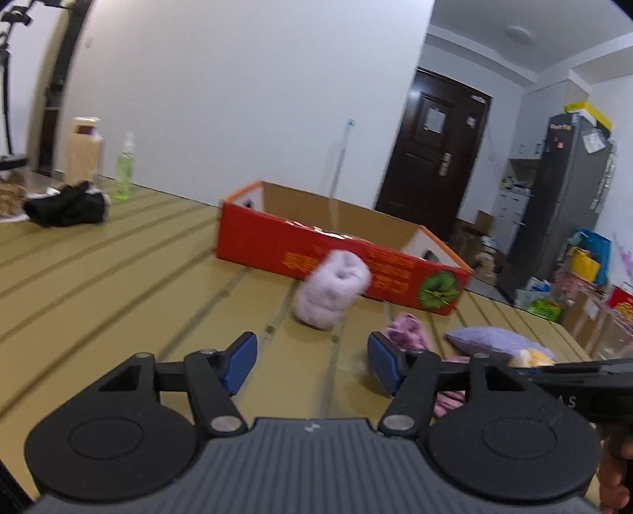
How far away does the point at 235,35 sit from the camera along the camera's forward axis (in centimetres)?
133.2

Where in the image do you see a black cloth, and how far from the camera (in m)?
[67,208], 0.304 m

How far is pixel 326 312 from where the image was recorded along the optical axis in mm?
266

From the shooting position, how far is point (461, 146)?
3242 mm

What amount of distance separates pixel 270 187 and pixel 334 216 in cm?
13.3

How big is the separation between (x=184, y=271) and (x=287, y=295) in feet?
0.388

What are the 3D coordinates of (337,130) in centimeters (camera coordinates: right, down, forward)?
(12.4, -70.6, 145.0)

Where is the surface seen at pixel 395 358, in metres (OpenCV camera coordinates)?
(0.030, 0.035, 0.103)

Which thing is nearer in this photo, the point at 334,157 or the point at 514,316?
the point at 514,316

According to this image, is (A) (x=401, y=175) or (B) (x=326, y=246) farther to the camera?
(A) (x=401, y=175)

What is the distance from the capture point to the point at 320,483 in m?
0.041

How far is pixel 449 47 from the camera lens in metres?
2.714

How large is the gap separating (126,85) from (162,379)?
7.848ft

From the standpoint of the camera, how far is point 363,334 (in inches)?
11.40

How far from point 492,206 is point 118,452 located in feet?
13.754

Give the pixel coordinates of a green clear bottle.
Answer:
(126, 166)

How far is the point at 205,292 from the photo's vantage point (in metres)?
0.280

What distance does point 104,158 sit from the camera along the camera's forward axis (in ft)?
5.814

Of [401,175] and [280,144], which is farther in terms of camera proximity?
[401,175]
